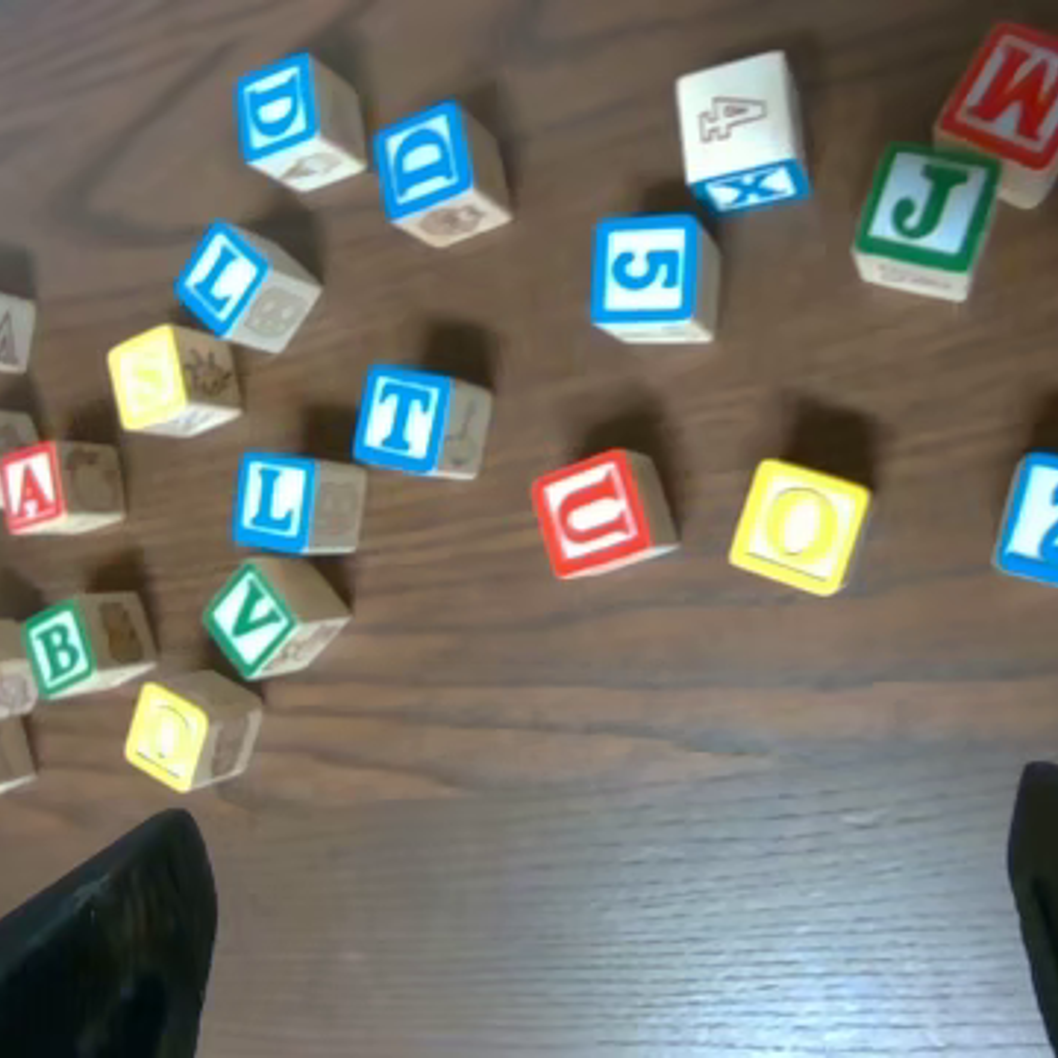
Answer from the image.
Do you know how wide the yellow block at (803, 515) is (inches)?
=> 1.2
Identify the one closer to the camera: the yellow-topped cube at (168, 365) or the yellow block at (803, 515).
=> yellow block
